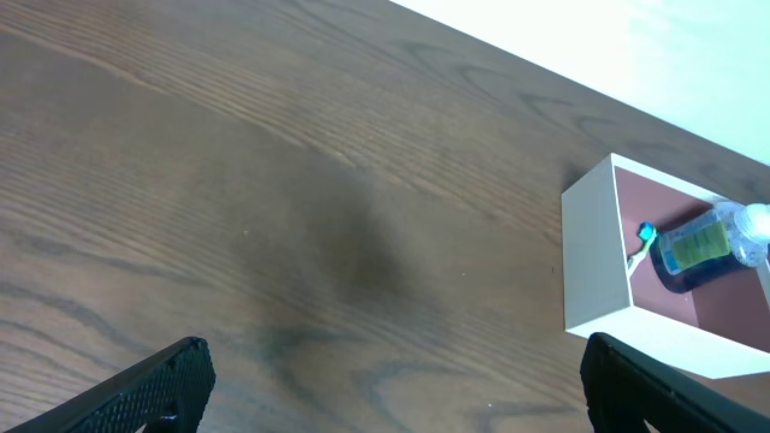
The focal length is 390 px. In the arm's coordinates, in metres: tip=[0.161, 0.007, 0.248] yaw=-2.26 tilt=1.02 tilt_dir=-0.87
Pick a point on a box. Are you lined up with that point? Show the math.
Box: pixel (696, 347)
Going straight down, the gripper lands at: (292, 419)
Gap right in the image ≈ 0.379 m
Gap up in the image ≈ 0.067 m
Image right, in the arm's axes = (cos(yaw), sin(yaw)) = (cos(-2.26), sin(-2.26)) = (-0.636, -0.772)
Image up, in the arm's axes = (-sin(yaw), cos(yaw)) = (0.772, -0.636)
Move = gap right × image right + gap up × image up = 0.379 × (-0.636, -0.772) + 0.067 × (0.772, -0.636) = (-0.189, -0.335) m
New position = tip + move = (0.161, 0.007) + (-0.189, -0.335) = (-0.028, -0.328) m
Distance to move = √((-0.189)² + (-0.335)²) = 0.385 m
Lined up (within 0.02 m)? 0.385 ≥ 0.02, so no
